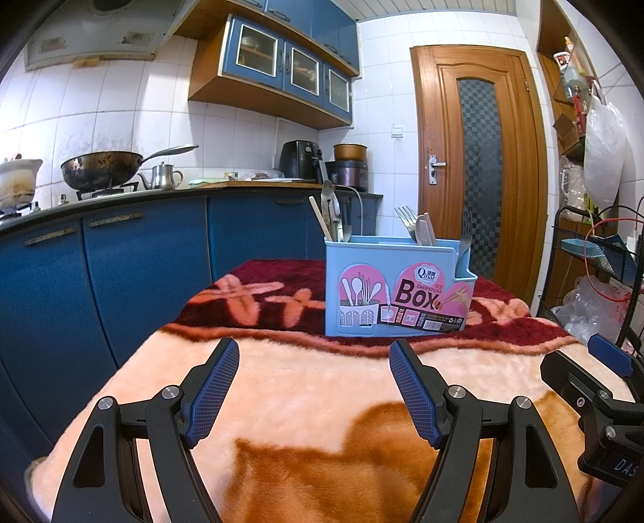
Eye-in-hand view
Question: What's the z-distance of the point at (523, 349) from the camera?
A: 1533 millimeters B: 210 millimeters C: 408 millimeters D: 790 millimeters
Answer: B

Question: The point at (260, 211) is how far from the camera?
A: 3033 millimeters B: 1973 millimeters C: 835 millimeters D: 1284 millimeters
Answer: C

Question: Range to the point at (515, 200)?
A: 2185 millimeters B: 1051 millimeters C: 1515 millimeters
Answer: B

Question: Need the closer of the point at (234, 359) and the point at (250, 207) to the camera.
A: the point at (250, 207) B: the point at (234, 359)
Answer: B

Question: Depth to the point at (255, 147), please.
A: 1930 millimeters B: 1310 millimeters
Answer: B

